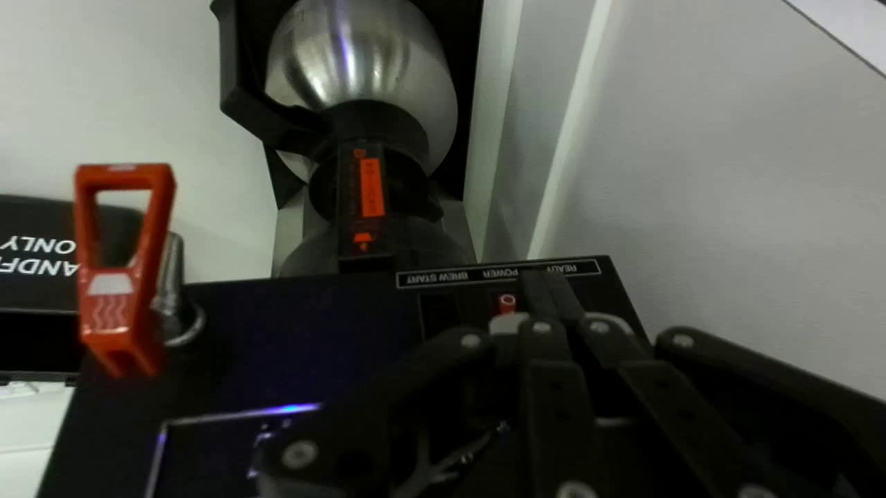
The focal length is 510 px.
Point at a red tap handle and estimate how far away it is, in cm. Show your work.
Location: (115, 289)
Endpoints: (124, 164), (124, 374)
Apparent span = 374 - 164 = 210 px
Physical span ≈ 6.5 cm
Distance from the camera = focal length · physical span / apparent span = 510 · 6.5 / 210 = 15.8 cm
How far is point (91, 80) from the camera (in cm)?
48.1
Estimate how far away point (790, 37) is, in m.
0.213
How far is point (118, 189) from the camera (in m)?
0.159
